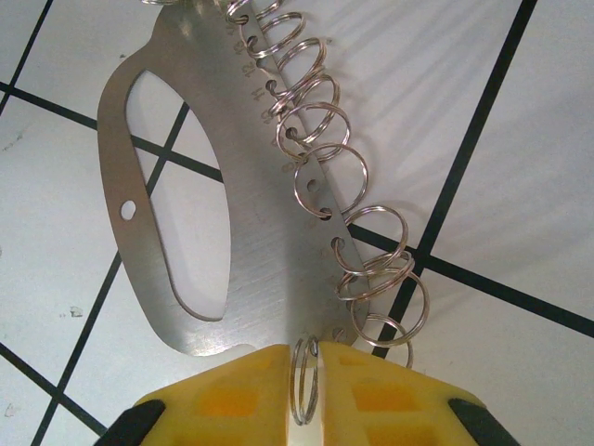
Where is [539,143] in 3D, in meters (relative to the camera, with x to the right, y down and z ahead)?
(0.068, -0.023, 0.101)

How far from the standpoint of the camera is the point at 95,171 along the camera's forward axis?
0.488ft

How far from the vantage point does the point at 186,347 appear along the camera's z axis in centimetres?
12.4

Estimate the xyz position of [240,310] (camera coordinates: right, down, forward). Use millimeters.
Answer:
(-18, 28, 120)

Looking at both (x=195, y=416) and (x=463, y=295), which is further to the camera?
(x=463, y=295)

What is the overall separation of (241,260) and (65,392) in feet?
0.285

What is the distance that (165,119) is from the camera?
0.142 m

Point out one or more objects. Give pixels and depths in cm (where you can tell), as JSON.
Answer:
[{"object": "metal plate", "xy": [267, 239], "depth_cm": 12.1}, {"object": "split ring", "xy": [304, 364]}, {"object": "small metal ring", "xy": [304, 386]}]

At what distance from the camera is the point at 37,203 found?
0.512 ft

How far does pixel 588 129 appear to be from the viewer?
0.323 feet

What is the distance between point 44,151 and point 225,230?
99 millimetres

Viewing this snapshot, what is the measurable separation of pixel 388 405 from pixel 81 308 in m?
0.122

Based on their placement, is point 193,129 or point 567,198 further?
point 193,129

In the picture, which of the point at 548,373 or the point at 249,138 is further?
the point at 249,138

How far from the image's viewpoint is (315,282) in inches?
4.47

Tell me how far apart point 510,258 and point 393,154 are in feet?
0.145

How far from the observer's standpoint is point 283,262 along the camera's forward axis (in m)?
0.118

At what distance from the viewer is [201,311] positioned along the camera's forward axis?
0.409ft
